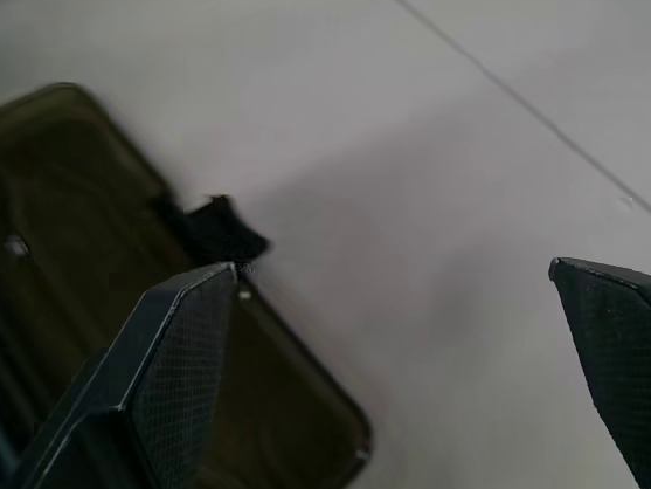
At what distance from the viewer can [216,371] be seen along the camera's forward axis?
86 millimetres

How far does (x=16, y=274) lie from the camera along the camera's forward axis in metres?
0.171

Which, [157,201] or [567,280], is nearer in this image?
[567,280]

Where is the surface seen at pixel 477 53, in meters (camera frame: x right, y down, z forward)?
(0.086, -0.108, 0.260)

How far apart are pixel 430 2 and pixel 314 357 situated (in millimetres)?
231

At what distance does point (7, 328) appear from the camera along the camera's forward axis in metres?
0.162

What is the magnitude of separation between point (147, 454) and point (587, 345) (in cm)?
7.9

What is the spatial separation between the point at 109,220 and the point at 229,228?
0.048 meters

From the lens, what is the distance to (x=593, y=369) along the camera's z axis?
0.280ft

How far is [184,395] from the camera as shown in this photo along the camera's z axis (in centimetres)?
7.0

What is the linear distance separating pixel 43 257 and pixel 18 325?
2.7 centimetres

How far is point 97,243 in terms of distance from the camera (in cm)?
17.8

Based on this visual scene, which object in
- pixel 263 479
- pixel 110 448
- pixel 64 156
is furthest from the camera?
pixel 64 156

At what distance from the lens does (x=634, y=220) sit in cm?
21.2

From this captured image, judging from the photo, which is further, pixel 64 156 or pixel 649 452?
pixel 64 156

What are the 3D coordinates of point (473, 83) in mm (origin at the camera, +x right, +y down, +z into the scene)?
(79, -86, 247)

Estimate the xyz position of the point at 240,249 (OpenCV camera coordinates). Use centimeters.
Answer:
(-3.3, 0.2, 17.8)

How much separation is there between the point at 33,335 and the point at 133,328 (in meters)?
0.121

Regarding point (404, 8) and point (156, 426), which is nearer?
point (156, 426)

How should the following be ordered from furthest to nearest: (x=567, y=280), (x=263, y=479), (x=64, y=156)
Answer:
1. (x=64, y=156)
2. (x=263, y=479)
3. (x=567, y=280)

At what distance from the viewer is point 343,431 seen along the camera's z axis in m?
0.145

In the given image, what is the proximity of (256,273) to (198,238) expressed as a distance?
2.8cm

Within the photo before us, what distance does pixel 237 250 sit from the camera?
17.8 centimetres
